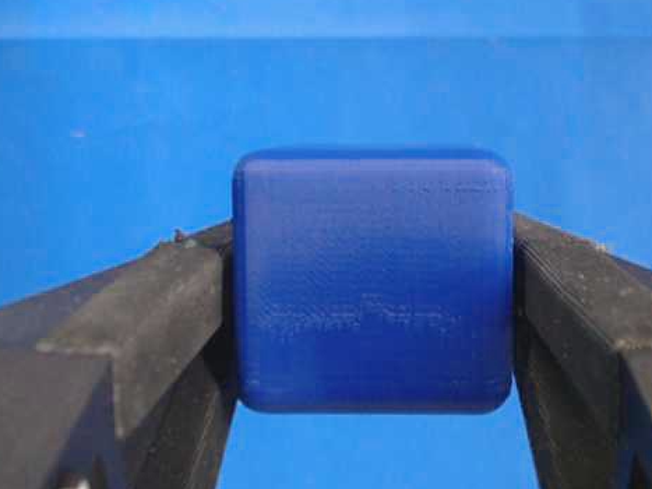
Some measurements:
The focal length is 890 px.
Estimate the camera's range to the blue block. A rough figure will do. approx. 12 centimeters
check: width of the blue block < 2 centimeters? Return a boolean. false
